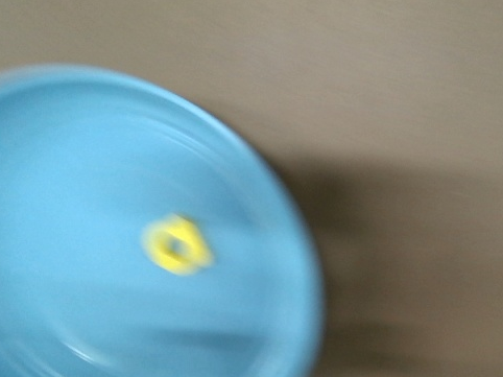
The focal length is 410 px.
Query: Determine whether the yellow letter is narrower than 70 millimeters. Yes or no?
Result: Yes
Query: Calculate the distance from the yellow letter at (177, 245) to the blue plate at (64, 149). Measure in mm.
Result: 66 millimeters
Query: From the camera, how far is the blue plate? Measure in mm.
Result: 182 millimeters
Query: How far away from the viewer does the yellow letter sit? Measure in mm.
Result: 193 millimeters
